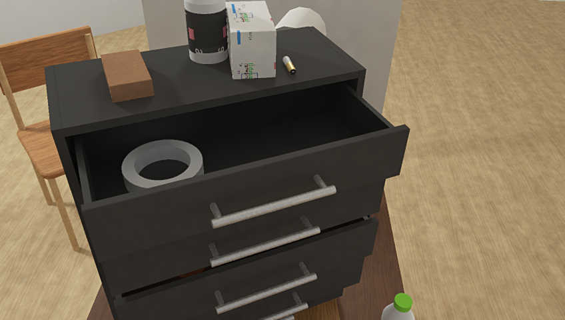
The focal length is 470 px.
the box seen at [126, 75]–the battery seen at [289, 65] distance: 9.3 in.
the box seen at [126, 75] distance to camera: 25.2 in.
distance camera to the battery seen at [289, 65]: 28.0 in.
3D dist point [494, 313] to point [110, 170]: 71.8 in.
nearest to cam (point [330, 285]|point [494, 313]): Point [330, 285].
